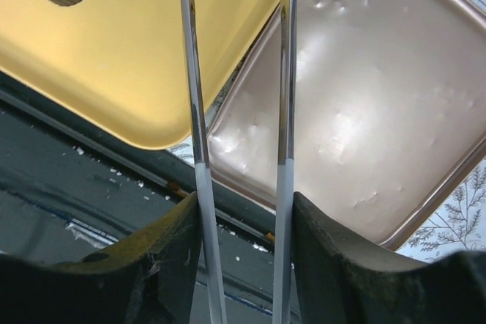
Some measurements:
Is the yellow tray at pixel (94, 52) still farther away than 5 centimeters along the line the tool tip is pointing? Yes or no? Yes.
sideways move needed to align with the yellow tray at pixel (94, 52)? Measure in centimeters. 9.8 centimeters left.
